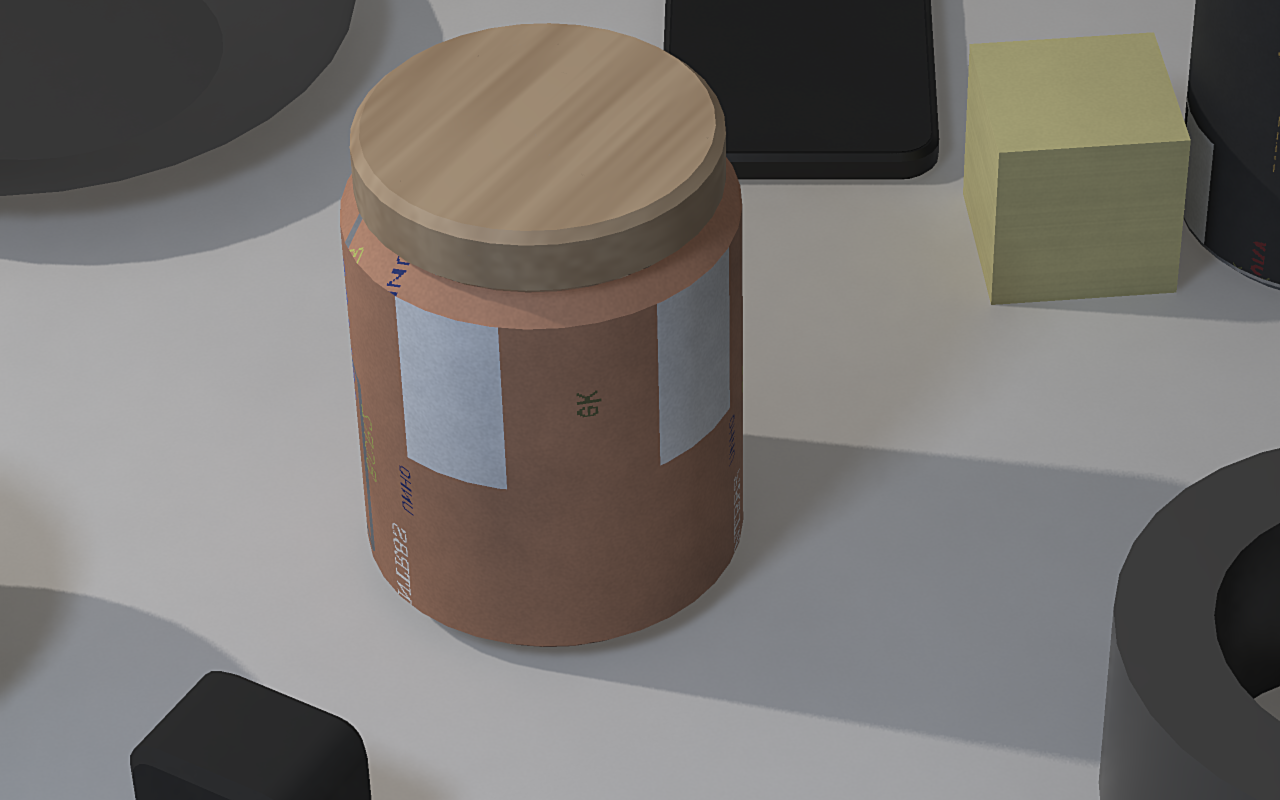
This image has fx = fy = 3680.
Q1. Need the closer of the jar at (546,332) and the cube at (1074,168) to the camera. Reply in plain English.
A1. Of the jar at (546,332) and the cube at (1074,168), the camera is closer to the jar.

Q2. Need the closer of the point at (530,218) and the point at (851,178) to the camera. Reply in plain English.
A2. Of the point at (530,218) and the point at (851,178), the camera is closer to the point at (530,218).

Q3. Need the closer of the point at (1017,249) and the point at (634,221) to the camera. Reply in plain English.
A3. Of the point at (1017,249) and the point at (634,221), the camera is closer to the point at (634,221).

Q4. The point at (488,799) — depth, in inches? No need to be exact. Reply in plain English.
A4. The camera is separated from the point at (488,799) by 29 inches.

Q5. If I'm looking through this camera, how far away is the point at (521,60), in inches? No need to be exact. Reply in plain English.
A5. The range from the camera to the point at (521,60) is 30 inches.

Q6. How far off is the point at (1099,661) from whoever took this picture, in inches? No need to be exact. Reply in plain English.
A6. The scene depth at the point at (1099,661) is 30 inches.

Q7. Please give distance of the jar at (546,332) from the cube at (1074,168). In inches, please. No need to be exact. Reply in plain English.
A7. The cube at (1074,168) lies at a distance from the jar at (546,332) of about 7 inches.

